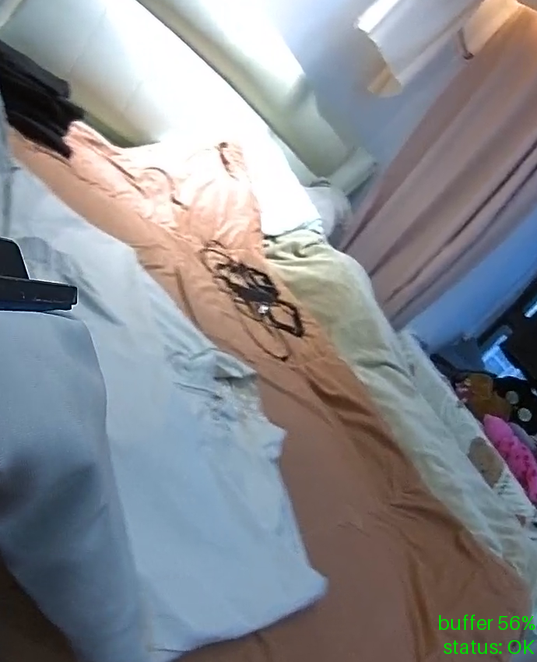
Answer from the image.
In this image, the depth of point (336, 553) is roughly 628mm.
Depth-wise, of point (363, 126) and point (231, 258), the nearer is point (231, 258).
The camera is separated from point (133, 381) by 501mm.
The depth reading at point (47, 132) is 857mm.
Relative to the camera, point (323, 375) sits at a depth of 1143mm.
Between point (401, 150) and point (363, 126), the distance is 230mm.
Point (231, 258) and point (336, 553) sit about 861mm from each other.
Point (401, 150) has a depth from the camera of 2168mm.
